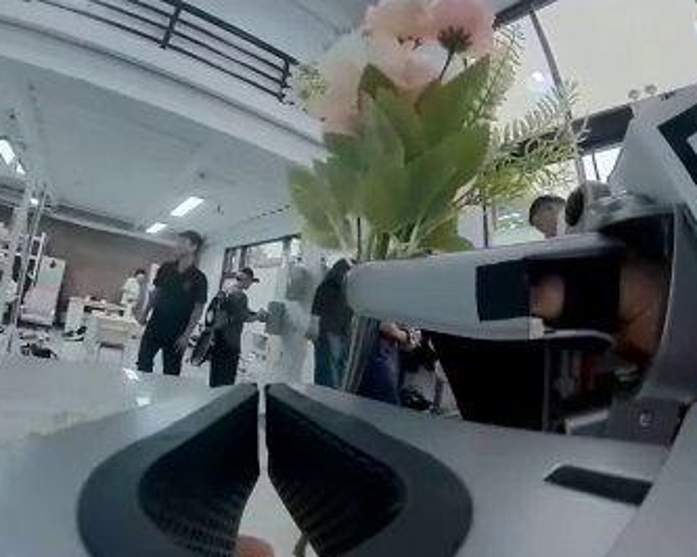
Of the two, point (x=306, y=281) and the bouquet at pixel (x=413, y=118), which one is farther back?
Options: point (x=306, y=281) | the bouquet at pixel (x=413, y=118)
point (x=306, y=281)
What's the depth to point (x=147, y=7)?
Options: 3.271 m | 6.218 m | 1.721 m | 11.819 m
1.721 m
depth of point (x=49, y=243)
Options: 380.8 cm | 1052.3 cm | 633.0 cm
380.8 cm
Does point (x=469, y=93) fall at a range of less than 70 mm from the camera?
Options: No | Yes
No
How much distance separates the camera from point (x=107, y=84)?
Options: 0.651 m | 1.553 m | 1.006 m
1.553 m
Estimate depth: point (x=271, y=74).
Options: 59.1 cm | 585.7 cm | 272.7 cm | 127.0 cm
272.7 cm
